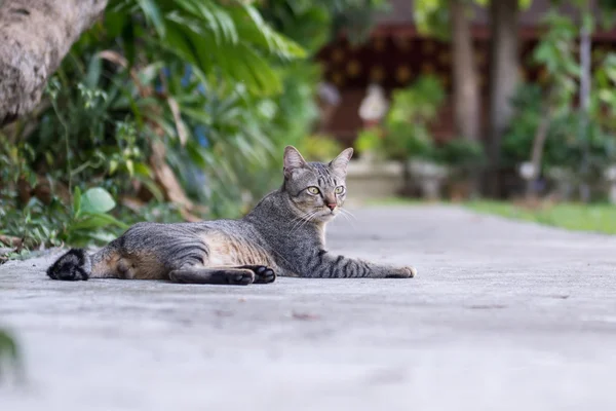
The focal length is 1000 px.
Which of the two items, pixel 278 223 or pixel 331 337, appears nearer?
pixel 331 337

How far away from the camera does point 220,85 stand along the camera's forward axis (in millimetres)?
8055

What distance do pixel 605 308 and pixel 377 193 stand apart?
53.6ft

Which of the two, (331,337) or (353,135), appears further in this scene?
(353,135)

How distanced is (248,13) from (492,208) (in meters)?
6.82

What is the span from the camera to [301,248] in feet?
13.2

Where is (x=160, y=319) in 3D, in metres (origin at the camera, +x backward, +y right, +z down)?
(-2.55, -0.37, 0.29)

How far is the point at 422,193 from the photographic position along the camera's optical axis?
18344mm

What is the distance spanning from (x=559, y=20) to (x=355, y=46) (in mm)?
3968

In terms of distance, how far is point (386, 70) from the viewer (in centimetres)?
1939

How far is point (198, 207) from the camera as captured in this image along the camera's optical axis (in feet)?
22.4

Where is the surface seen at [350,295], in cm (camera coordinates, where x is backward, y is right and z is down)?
(-320, 14, 29)

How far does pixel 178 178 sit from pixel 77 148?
1.56m

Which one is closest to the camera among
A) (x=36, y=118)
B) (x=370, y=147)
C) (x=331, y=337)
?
(x=331, y=337)

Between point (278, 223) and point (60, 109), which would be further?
point (60, 109)

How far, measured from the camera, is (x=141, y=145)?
638 centimetres

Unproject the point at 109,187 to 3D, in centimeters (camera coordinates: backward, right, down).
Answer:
(-573, -113, -10)

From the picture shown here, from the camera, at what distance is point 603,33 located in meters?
18.3

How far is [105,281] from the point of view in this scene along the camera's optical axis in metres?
3.58

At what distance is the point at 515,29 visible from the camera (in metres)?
16.9

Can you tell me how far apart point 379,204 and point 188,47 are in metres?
8.35

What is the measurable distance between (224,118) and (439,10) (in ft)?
38.9

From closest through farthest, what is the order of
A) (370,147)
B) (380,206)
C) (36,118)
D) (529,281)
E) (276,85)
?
(529,281), (36,118), (276,85), (380,206), (370,147)
